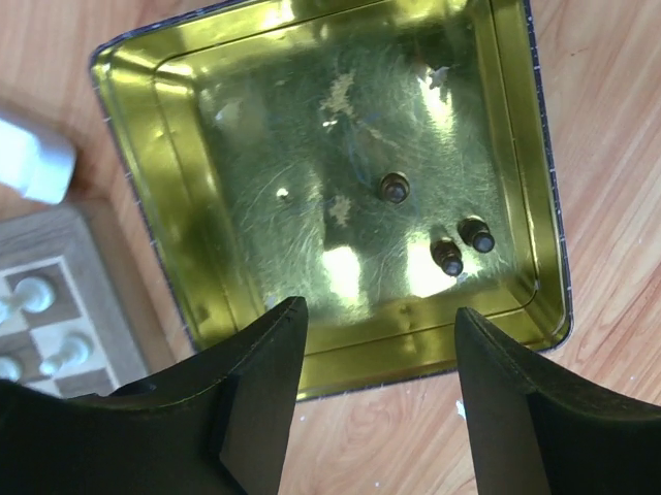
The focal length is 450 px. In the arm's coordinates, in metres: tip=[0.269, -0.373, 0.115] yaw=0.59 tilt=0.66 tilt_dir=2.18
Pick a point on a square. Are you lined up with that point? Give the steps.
Square: pixel (64, 311)
Where the gripper would land if lowered vertically: (384, 249)
Gap right in the picture ≈ -0.165 m
Gap up in the picture ≈ -0.030 m
Picture right, in the arm's axes = (cos(yaw), sin(yaw)) = (cos(0.59), sin(0.59)) = (0.831, 0.556)
Picture up, in the arm's axes = (-sin(yaw), cos(yaw)) = (-0.556, 0.831)
Move = gap right × picture right + gap up × picture up = -0.165 × (0.831, 0.556) + (-0.030) × (-0.556, 0.831) = (-0.120, -0.117) m
Goal = tip + move = (0.269, -0.373) + (-0.120, -0.117) = (0.149, -0.490) m
Distance to move = √((-0.120)² + (-0.117)²) = 0.168 m
Lined up (within 0.02 m)? 0.168 ≥ 0.02, so no
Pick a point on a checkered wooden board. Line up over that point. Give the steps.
Checkered wooden board: pixel (24, 339)
Where the gripper would land if lowered vertically: (384, 249)
Gap right in the picture ≈ -0.189 m
Gap up in the picture ≈ -0.047 m
Picture right, in the arm's axes = (cos(yaw), sin(yaw)) = (cos(0.59), sin(0.59)) = (0.831, 0.556)
Picture up, in the arm's axes = (-sin(yaw), cos(yaw)) = (-0.556, 0.831)
Move = gap right × picture right + gap up × picture up = -0.189 × (0.831, 0.556) + (-0.047) × (-0.556, 0.831) = (-0.131, -0.144) m
Goal = tip + move = (0.269, -0.373) + (-0.131, -0.144) = (0.138, -0.517) m
Distance to move = √((-0.131)² + (-0.144)²) = 0.195 m
Lined up already (within 0.02 m)? 0.195 ≥ 0.02, so no
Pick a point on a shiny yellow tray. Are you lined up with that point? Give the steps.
Shiny yellow tray: pixel (280, 100)
Where the gripper would land if lowered vertically: (384, 249)
Gap right in the picture ≈ -0.053 m
Gap up in the picture ≈ 0.075 m
Picture right, in the arm's axes = (cos(yaw), sin(yaw)) = (cos(0.59), sin(0.59)) = (0.831, 0.556)
Picture up, in the arm's axes = (-sin(yaw), cos(yaw)) = (-0.556, 0.831)
Move = gap right × picture right + gap up × picture up = -0.053 × (0.831, 0.556) + 0.075 × (-0.556, 0.831) = (-0.086, 0.033) m
Goal = tip + move = (0.269, -0.373) + (-0.086, 0.033) = (0.183, -0.340) m
Distance to move = √((-0.086)² + 0.033²) = 0.092 m
Lined up (within 0.02 m)? 0.092 ≥ 0.02, so no
